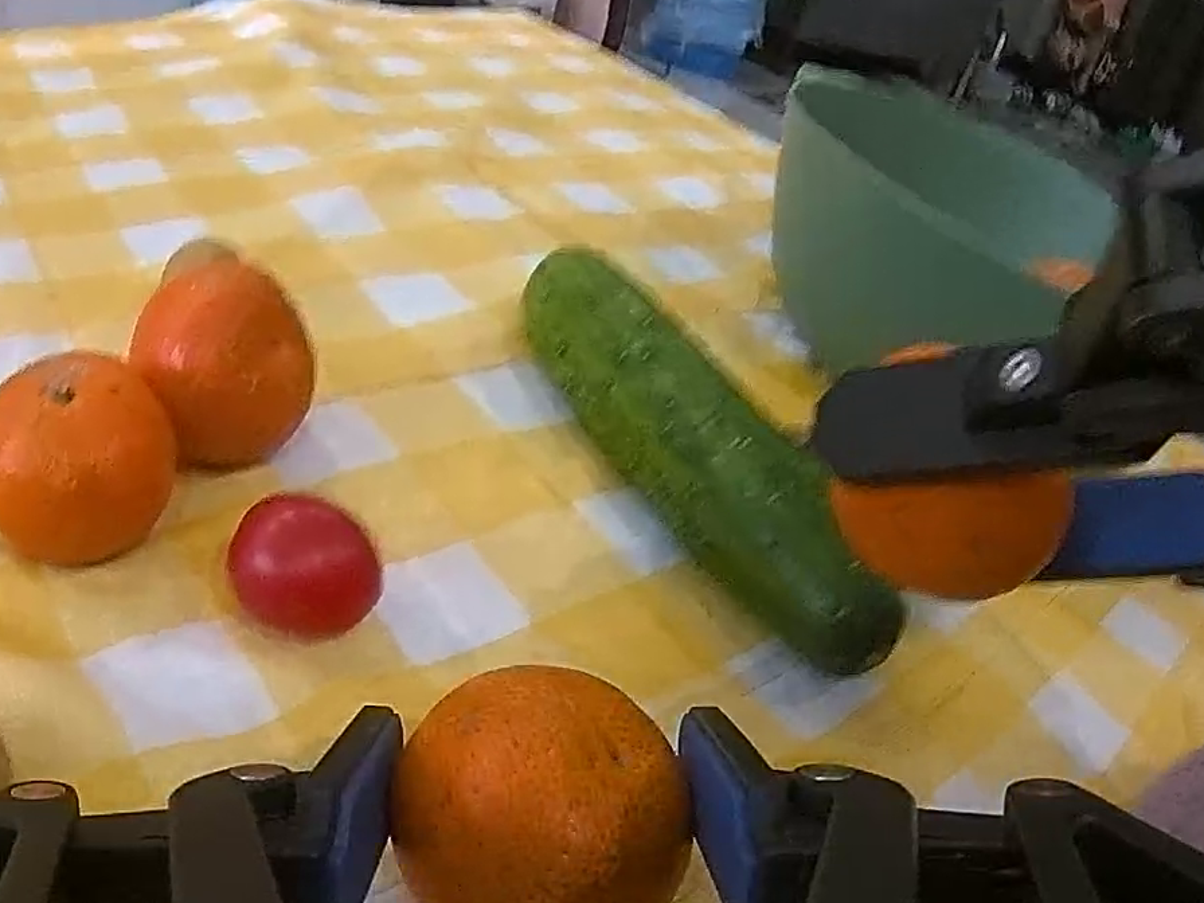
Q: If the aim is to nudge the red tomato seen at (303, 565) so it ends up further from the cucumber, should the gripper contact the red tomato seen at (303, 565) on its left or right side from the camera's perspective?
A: right
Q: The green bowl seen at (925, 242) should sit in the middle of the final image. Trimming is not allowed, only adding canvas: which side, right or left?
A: right
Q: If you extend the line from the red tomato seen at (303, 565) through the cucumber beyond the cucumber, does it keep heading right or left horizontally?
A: right
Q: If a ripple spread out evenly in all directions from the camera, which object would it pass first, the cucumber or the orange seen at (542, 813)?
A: the orange
